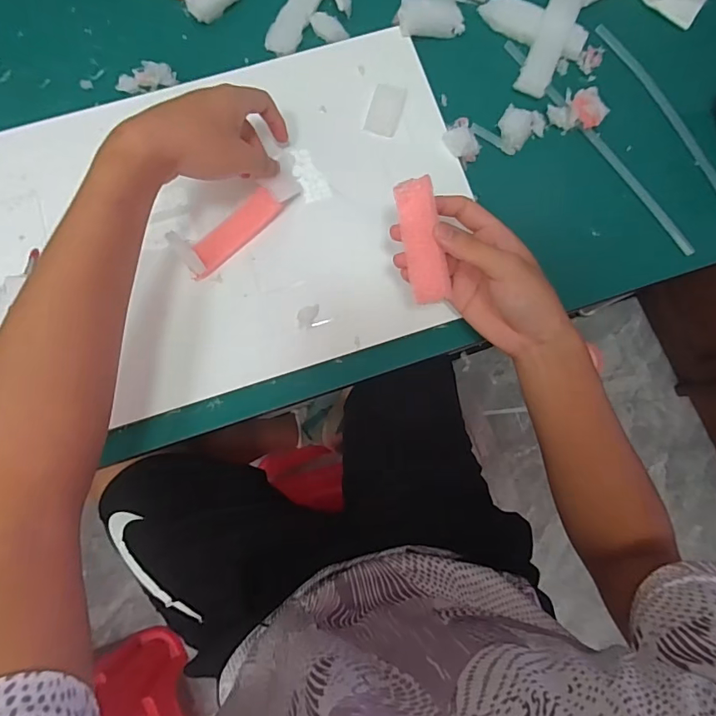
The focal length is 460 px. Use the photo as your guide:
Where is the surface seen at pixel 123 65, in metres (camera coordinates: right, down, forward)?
(-0.232, -0.292, 0.449)

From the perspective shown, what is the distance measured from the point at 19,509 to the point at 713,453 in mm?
1356

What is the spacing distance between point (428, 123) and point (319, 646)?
1.444 feet

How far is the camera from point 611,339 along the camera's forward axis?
120.6cm

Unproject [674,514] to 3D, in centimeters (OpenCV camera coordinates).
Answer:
(76.7, 37.2, 112.9)

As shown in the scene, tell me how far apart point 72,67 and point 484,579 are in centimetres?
62.8

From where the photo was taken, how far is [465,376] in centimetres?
114.0

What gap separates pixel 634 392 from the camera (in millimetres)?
1145

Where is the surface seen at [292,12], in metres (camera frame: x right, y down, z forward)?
(-0.065, -0.347, 0.445)

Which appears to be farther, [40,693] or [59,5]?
[59,5]

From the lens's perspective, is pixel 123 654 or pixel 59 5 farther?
pixel 123 654

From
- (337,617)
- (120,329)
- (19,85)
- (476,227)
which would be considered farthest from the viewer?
(19,85)

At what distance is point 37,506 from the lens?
259mm

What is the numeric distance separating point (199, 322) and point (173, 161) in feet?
0.470

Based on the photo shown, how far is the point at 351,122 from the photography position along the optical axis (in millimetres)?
427

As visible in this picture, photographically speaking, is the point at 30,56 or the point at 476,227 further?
the point at 30,56

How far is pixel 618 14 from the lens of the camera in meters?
0.446

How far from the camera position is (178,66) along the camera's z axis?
44.5 centimetres

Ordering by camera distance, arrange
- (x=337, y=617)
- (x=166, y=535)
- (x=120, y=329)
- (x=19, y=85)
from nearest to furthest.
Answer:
(x=120, y=329), (x=337, y=617), (x=19, y=85), (x=166, y=535)

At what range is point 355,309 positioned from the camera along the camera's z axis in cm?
40.3

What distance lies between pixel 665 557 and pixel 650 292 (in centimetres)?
94.8

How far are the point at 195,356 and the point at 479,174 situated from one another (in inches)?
12.22

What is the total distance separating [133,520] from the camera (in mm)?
592
